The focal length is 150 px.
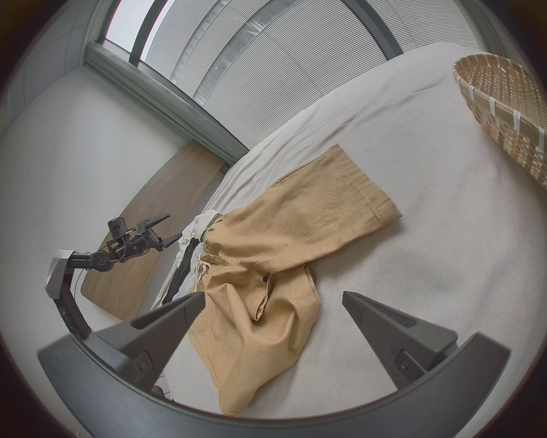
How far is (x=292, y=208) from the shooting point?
26.6 cm

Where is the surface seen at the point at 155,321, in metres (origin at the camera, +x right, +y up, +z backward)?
(-0.051, -0.044, -0.045)

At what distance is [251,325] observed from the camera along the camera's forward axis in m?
0.16

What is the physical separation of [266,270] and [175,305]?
0.460 feet

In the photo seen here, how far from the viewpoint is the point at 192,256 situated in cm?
48.1

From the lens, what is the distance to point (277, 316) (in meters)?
0.15

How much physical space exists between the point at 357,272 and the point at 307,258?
0.06 m

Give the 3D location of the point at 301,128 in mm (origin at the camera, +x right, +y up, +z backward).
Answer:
(122, 390, -565)

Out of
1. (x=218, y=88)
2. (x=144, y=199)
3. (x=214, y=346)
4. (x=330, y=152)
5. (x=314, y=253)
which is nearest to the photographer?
(x=314, y=253)

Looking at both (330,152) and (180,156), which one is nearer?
(330,152)

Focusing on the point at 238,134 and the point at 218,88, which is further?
the point at 238,134

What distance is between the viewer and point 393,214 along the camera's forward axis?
0.419 feet

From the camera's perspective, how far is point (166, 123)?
1063 millimetres

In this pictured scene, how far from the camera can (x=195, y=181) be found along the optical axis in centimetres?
112.2

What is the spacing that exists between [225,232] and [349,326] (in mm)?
354

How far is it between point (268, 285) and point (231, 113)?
1406mm

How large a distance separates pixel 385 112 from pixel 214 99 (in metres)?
1.35

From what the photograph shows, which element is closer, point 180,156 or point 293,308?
point 293,308

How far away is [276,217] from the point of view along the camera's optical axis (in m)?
0.29

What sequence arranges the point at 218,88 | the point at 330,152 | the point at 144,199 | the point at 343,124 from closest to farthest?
the point at 330,152, the point at 343,124, the point at 144,199, the point at 218,88

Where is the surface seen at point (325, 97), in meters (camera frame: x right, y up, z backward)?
(0.309, 0.720, -0.690)

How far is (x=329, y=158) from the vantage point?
0.27 m

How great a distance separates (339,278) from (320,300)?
0.03 metres
